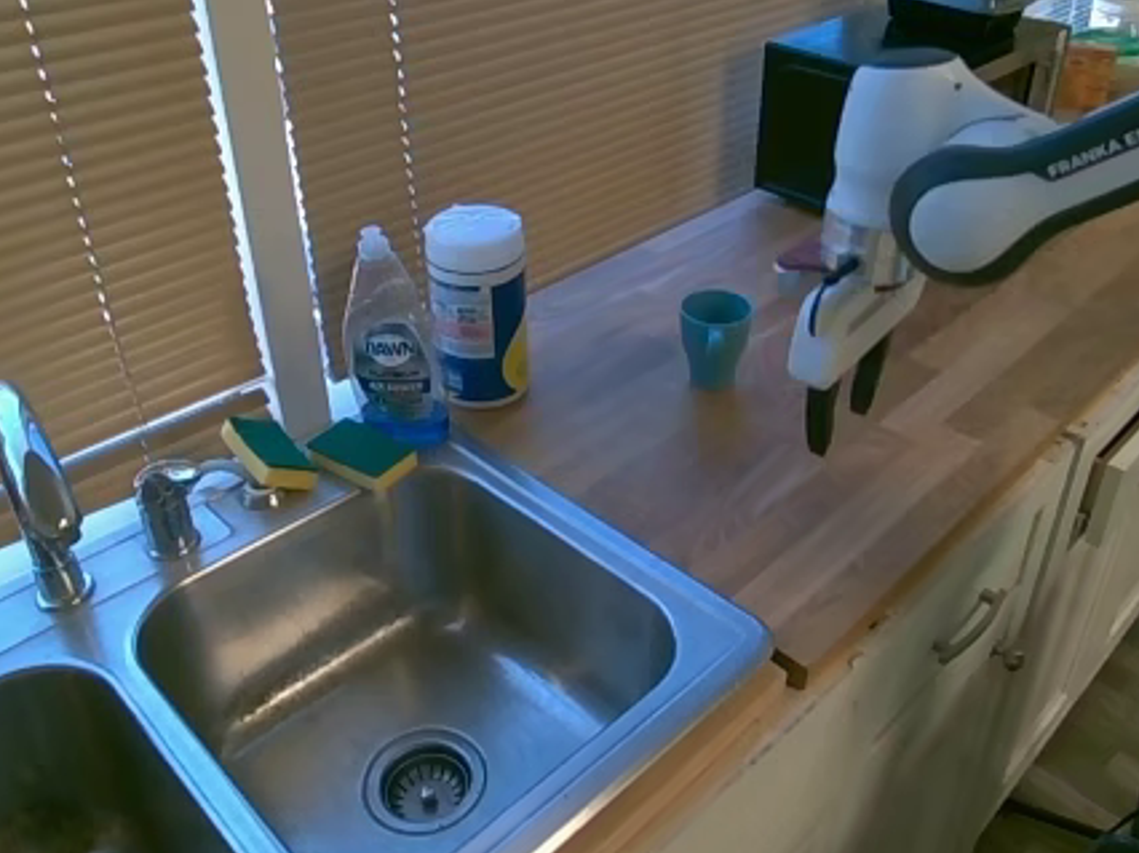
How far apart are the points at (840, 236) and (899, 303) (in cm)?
12.2
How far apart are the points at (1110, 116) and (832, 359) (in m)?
0.28
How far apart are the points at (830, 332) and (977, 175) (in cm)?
18.4
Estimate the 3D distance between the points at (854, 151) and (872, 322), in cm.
15.8
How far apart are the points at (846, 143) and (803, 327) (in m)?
0.15
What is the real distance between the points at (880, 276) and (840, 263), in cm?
3.4
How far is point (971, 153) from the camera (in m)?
0.72
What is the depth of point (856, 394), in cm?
101.9
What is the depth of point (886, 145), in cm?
81.7
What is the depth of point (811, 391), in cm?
92.9
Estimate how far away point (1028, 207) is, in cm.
70.3
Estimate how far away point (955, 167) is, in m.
0.72
